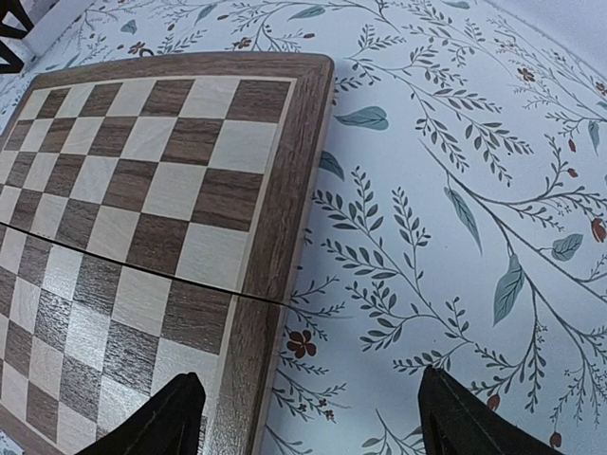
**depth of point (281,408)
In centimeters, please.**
14.2cm.

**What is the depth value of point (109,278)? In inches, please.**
Maybe 5.7in.

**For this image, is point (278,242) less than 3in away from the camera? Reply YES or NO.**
NO

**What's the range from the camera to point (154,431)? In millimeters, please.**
61mm or so.

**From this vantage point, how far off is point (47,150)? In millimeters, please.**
I'd estimate 178mm.

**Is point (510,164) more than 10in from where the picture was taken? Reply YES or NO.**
NO

